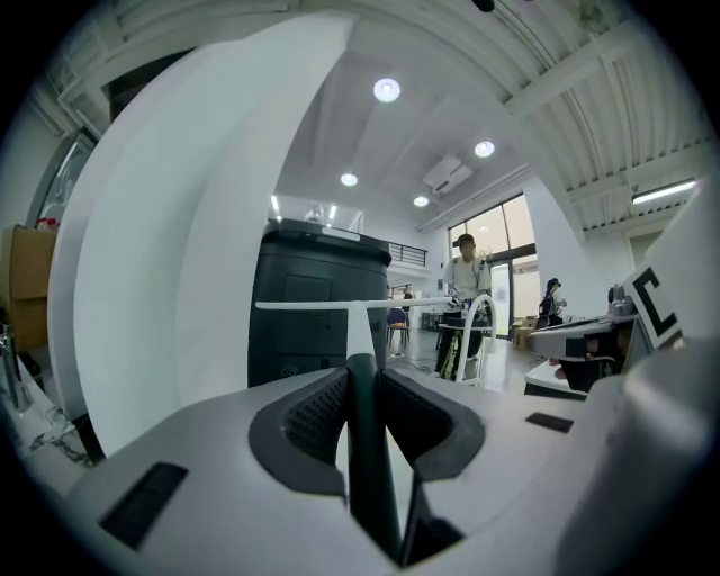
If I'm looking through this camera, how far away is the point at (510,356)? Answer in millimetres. 2442mm
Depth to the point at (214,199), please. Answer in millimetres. 141mm
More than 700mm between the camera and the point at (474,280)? yes
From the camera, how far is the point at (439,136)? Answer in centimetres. 331.4cm
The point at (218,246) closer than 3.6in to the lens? no
